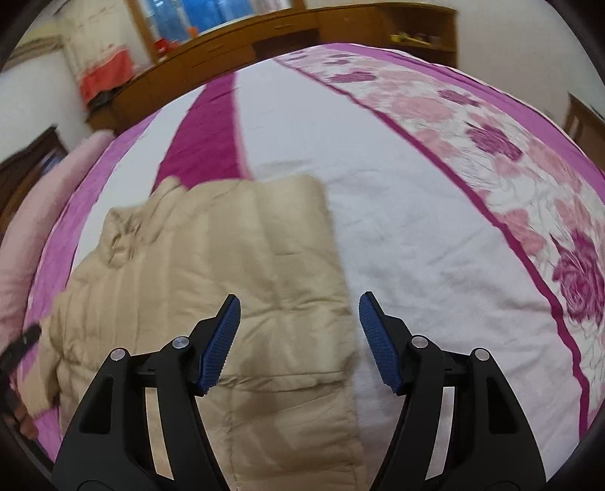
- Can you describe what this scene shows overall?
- A beige garment lies spread out on a bed with a white, pink and purple cover. Two black gripper fingers with blue pads reach in from the bottom of the view. Wooden furniture stands against the wall behind the bed.
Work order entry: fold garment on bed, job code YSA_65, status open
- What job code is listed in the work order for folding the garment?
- YSA_65
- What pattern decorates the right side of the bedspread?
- Pink and purple flowers
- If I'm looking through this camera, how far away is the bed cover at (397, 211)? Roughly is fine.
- About 19 cm.
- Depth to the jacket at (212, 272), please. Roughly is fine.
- About 17 cm.
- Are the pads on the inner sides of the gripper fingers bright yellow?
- No, the pads on the gripper fingers are blue.
